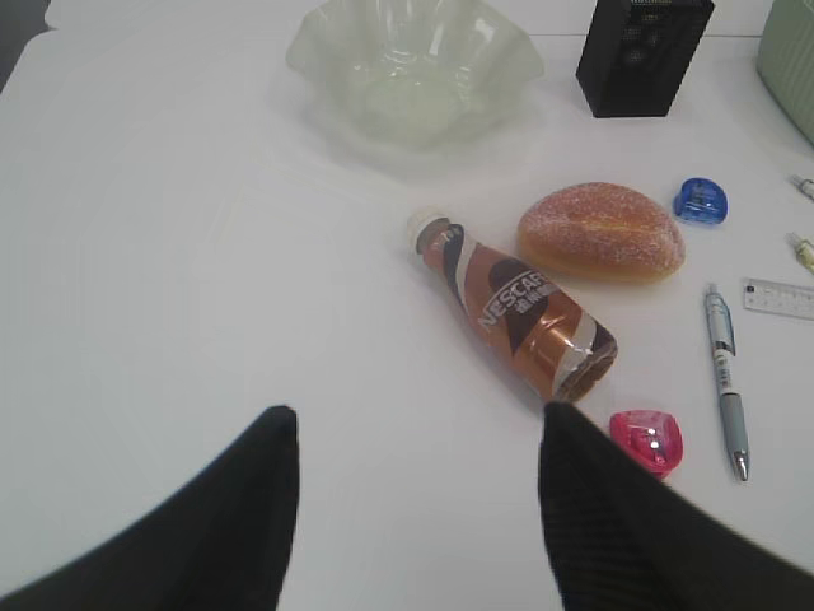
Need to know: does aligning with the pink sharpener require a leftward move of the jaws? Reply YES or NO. NO
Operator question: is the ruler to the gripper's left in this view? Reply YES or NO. NO
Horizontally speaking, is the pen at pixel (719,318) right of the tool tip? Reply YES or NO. YES
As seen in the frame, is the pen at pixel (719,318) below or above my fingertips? above
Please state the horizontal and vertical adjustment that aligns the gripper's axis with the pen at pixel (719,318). 21.3 cm to the right, 10.7 cm down
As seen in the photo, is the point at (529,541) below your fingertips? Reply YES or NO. YES
